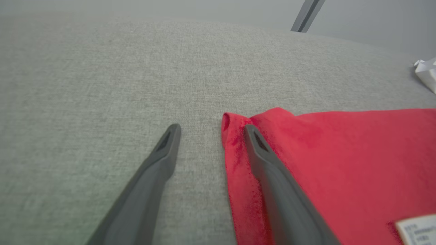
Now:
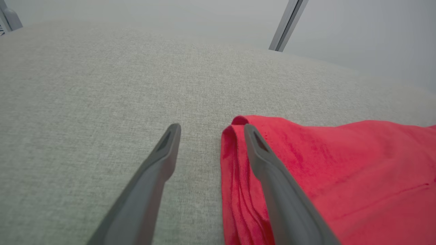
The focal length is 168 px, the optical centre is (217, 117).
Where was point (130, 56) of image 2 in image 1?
[131, 84]
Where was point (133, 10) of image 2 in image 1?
out of view
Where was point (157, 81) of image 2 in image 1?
[196, 147]
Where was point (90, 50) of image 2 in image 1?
[58, 80]
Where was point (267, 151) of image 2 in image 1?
on the gripper
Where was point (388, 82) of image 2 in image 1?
out of view
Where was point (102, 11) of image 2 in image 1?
out of view
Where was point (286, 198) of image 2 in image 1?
on the gripper
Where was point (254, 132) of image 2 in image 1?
on the gripper
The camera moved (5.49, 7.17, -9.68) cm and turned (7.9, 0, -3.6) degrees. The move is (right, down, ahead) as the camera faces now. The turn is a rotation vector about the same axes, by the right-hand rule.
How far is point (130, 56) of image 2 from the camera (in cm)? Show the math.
Match in image 1: (131, 84)
Lens distortion: small
Without the rotation = (131, 84) rotated by (-7.9, 0, 3.6) degrees = (134, 102)
Parallax in y = 102 - 56 = 46 px
Pixels from centre = 102 - 117 = -15 px
Depth = (focal length * move down - pixels from centre * move ahead) / parallax = (168 * 7.17 - (-15) * (-9.68)) / 46 = (1204.56 - 145.2) / 46 = 1059.36 / 46 = 23.0 cm
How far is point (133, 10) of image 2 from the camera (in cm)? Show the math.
Match in image 1: out of view, so can't triangulate
Estimated depth ~ 56.3 cm
